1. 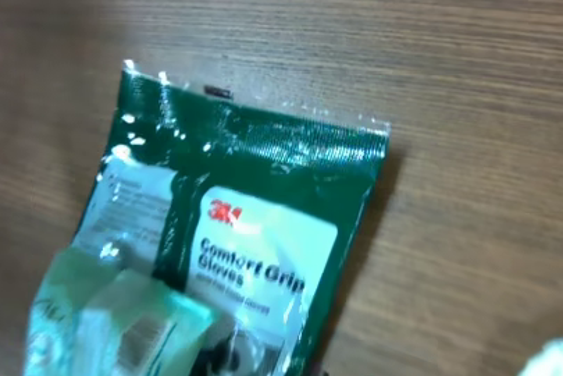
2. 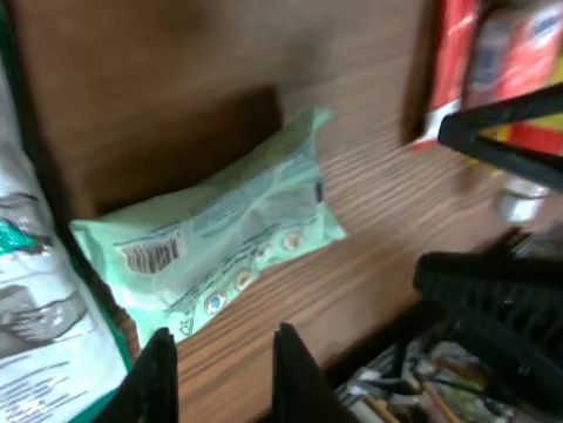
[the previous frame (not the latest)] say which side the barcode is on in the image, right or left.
left
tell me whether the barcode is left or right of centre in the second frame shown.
left
